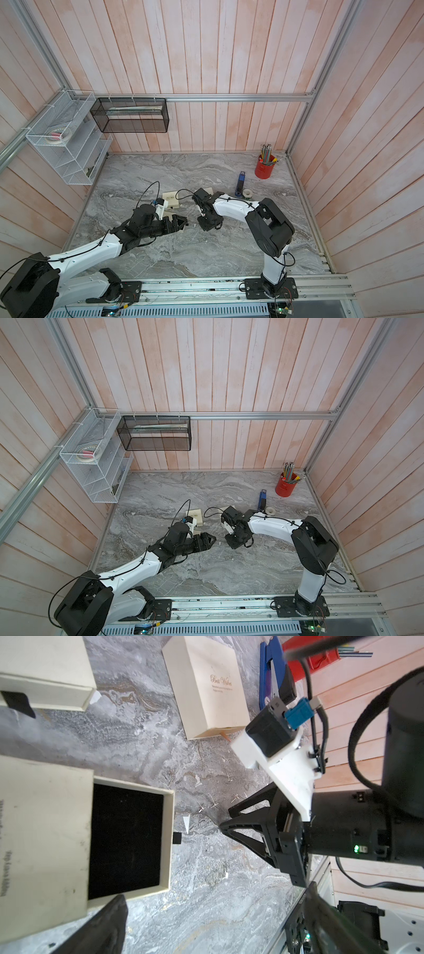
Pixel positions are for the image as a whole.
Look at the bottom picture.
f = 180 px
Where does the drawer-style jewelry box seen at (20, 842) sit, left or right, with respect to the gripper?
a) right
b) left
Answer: b
